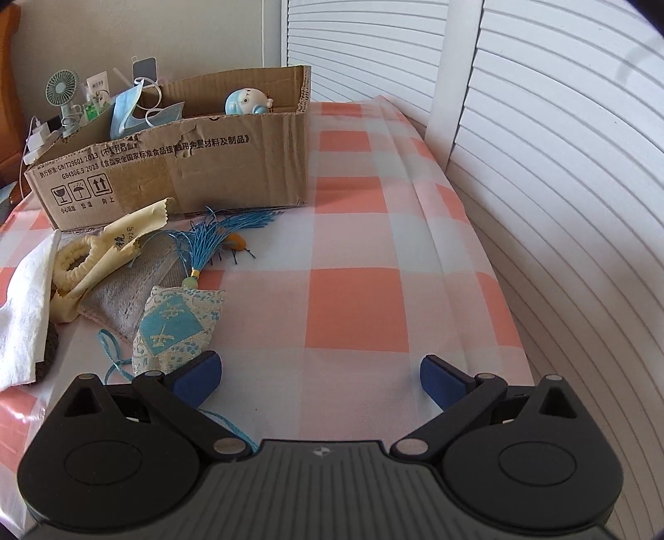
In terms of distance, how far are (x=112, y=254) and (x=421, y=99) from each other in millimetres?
440

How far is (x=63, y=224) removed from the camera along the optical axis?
0.210 m

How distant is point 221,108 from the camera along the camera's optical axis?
368mm

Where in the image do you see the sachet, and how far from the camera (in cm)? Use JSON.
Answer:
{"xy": [179, 324], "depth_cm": 13.8}

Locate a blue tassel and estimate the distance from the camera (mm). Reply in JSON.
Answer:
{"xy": [216, 236], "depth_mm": 192}

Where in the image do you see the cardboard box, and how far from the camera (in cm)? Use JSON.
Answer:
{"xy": [174, 165], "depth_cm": 18.9}

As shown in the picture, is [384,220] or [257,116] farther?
[384,220]

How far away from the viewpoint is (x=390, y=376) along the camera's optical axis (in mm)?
145

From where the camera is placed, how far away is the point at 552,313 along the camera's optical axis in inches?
10.05

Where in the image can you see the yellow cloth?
[120, 241]

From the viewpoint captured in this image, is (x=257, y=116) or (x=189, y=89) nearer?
(x=257, y=116)

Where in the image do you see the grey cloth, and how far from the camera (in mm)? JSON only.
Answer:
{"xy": [120, 290], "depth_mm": 161}

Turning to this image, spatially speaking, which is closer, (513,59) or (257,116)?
(257,116)

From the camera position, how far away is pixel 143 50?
62.2cm

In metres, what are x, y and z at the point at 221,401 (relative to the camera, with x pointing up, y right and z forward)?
(-0.056, -0.048, 0.137)

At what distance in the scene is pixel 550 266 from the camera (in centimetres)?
24.6

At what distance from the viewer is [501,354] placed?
0.150m

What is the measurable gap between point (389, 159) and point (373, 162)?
0.064 feet

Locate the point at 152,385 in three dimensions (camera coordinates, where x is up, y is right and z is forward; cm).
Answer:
(-2.9, -4.9, 7.8)

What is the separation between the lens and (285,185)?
21.1 centimetres

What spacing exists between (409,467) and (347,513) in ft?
0.053

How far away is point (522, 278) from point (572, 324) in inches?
3.10
